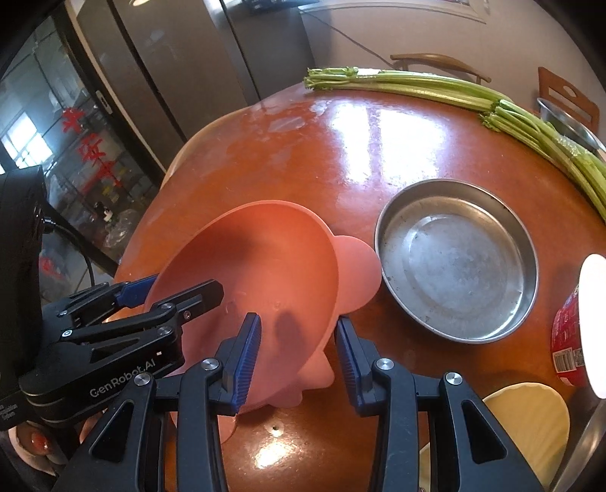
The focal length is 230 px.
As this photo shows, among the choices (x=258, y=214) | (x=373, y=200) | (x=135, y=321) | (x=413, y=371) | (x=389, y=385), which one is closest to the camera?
(x=389, y=385)

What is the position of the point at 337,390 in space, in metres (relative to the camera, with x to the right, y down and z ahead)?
(0.024, 0.082, 0.128)

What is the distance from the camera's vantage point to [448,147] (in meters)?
0.22

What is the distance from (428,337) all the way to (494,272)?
0.08 m

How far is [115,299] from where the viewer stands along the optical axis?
0.434 ft

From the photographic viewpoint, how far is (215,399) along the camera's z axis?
0.06 metres

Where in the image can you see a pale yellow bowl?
(530, 416)

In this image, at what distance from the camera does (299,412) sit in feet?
0.41

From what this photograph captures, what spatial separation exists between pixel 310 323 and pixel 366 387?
0.195 feet

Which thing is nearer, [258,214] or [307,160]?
[258,214]

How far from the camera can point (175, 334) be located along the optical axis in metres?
0.09

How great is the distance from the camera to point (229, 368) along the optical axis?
0.248ft

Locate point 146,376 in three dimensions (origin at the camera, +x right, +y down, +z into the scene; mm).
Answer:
(-54, 41, 62)

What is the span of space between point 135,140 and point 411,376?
173.1 centimetres

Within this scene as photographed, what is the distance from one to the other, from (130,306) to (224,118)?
0.54 m

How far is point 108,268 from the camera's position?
1.18 m

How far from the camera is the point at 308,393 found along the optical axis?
0.13 meters

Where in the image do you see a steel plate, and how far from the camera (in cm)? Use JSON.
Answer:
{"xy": [455, 257], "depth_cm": 15.1}

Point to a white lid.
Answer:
(595,328)

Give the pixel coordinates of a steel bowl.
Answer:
(567,121)

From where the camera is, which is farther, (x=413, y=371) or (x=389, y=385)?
(x=413, y=371)
